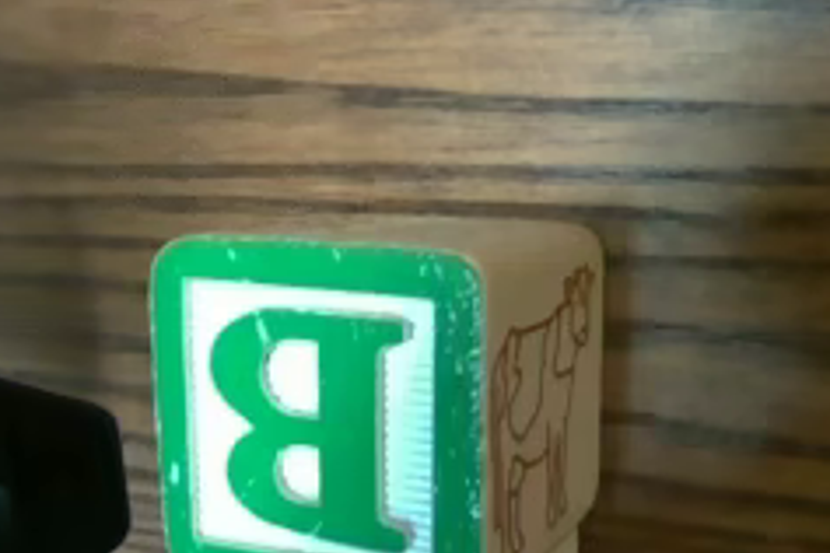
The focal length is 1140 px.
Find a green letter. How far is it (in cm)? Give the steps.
Location: (351, 337)
Endpoints: (309, 313), (309, 533)
Span in the image = 533 - 313 = 220 px
True span ≈ 1.8 cm
Depth = focal length × true span / span in the image = 1140 × 1.8 / 220 = 9.3 cm
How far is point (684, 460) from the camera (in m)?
0.112
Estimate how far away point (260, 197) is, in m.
0.122
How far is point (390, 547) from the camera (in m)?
0.090
